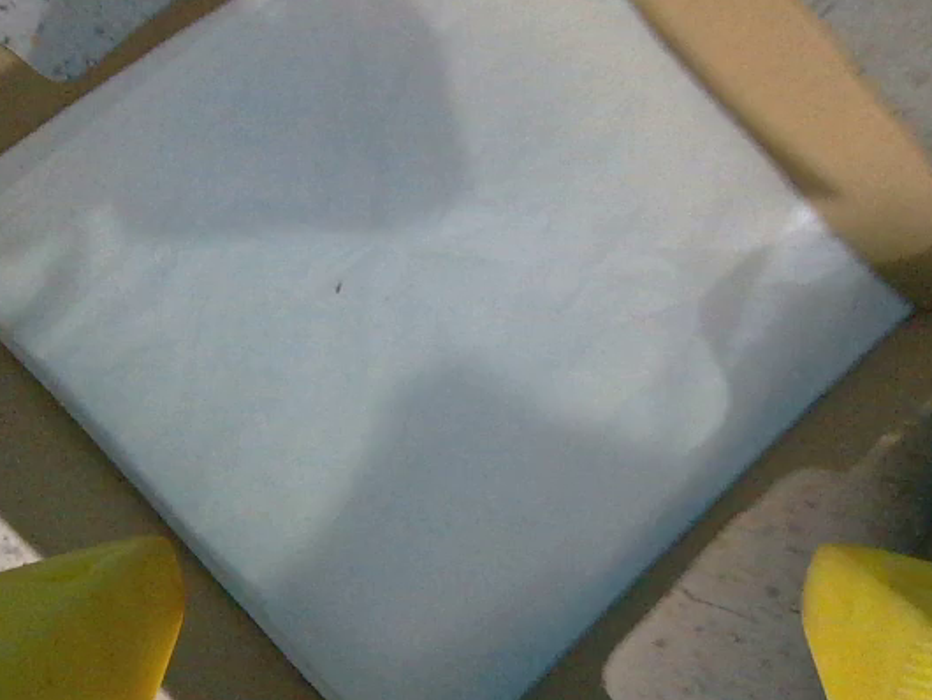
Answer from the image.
planar end effector move to the brown tray at (744,30)	right: 0.067 m; up: 0.061 m
the brown tray at (744,30) depth (from camera)	0.183 m
